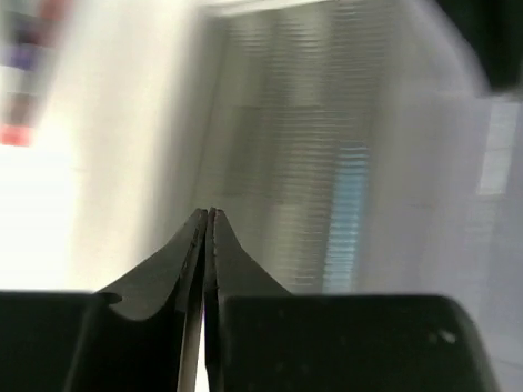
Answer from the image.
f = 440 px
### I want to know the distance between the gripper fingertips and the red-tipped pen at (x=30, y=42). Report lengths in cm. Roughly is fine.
16 centimeters

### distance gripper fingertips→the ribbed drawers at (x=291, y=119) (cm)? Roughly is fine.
17 centimeters

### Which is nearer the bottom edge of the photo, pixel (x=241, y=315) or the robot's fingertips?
pixel (x=241, y=315)

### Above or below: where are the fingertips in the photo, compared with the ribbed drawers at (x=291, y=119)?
below

